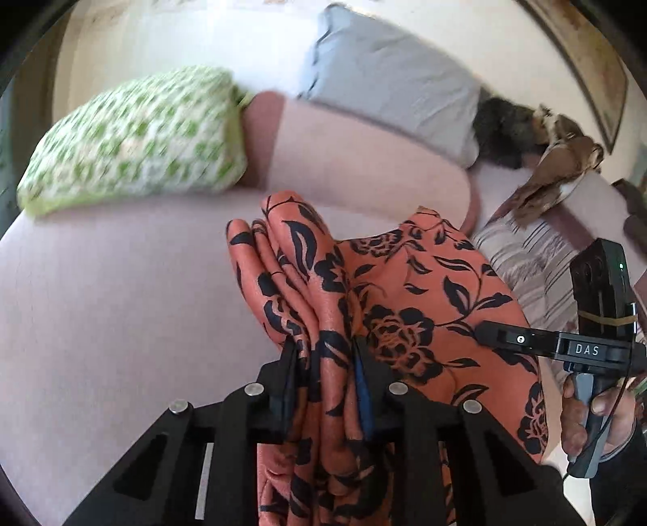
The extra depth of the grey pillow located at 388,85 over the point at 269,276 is 391 mm.
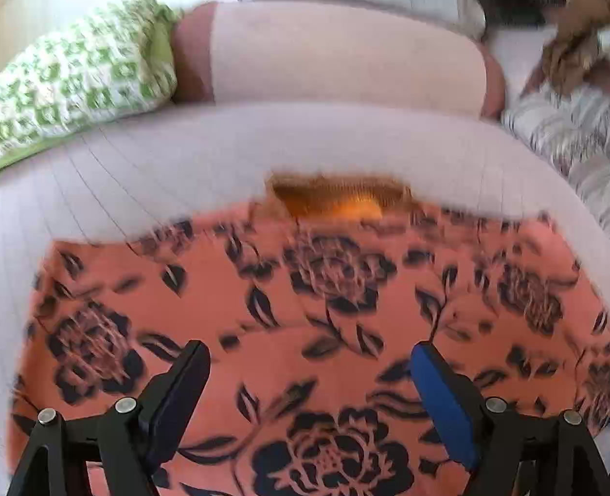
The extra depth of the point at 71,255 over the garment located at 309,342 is 31 mm.
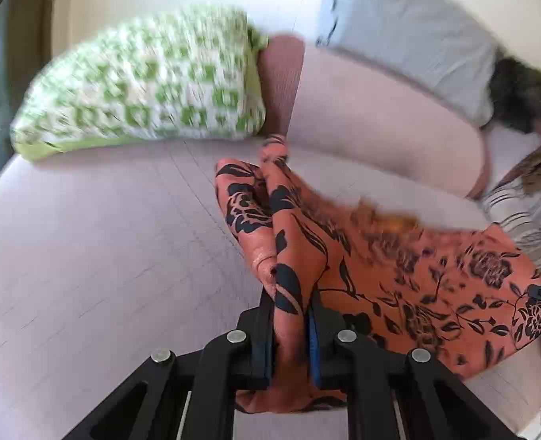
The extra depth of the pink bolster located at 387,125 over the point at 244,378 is 363 mm.
